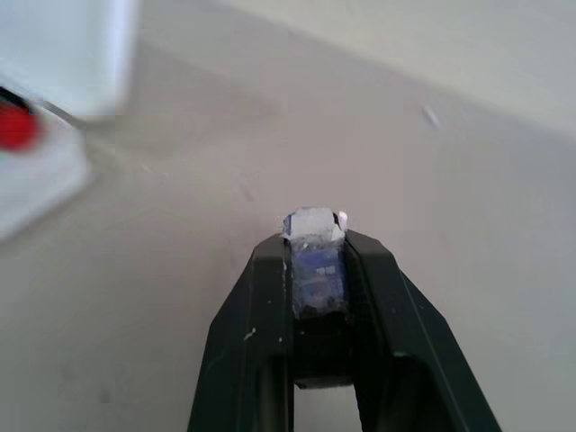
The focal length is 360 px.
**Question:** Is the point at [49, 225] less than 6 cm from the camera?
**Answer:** no

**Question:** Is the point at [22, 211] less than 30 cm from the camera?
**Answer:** yes

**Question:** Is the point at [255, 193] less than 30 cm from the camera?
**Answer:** yes

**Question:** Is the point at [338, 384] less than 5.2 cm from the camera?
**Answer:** no

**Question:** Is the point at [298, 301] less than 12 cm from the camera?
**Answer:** yes

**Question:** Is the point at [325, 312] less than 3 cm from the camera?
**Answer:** no

